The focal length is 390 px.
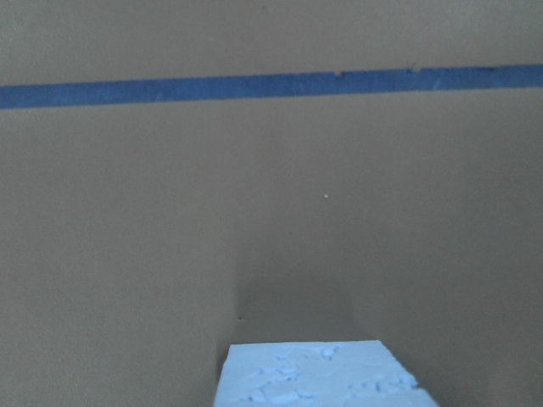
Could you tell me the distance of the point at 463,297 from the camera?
16.7cm

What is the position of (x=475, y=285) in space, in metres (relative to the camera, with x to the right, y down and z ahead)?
(0.087, 0.034, 0.167)

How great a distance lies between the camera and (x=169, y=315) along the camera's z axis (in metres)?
0.166

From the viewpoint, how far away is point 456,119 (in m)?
0.168

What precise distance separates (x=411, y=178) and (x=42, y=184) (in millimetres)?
157

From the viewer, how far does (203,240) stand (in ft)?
0.548

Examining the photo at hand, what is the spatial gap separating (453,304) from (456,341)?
15 millimetres

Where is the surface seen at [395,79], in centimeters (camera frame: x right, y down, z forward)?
(5.3, -5.4, 16.9)

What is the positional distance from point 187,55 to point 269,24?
3.7 centimetres

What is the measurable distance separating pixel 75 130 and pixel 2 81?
0.038 metres

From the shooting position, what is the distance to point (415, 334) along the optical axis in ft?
0.547

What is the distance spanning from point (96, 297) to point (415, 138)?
0.151m

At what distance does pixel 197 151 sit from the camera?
16.8cm

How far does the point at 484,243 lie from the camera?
0.550 ft

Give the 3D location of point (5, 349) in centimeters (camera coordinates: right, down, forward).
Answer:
(-11.3, 6.1, 16.6)

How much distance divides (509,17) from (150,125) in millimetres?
162

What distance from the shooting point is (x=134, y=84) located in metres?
0.168

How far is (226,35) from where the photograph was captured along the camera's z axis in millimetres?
169
